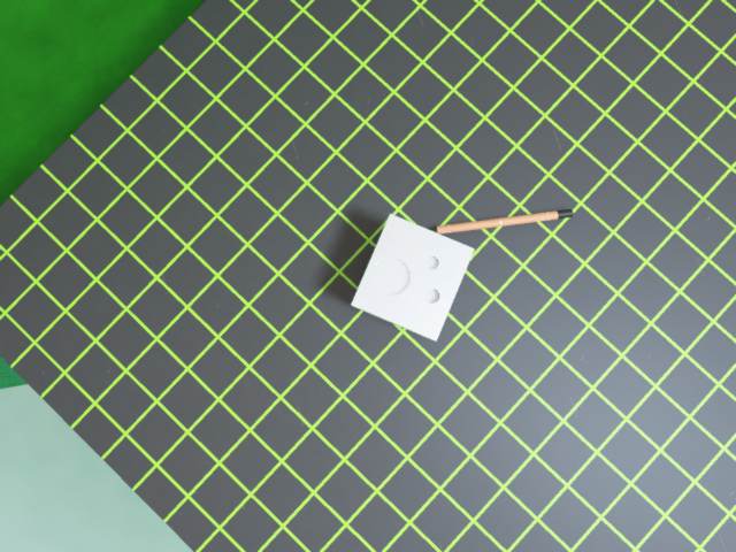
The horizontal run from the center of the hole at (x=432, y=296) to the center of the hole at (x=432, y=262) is 3 cm.
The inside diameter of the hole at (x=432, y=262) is 1 cm.
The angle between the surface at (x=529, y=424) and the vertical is 90°.
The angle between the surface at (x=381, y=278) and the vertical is 90°.
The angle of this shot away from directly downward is 5°.
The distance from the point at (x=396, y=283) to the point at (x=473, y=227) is 11 cm.
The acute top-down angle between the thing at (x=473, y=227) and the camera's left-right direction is 7°.
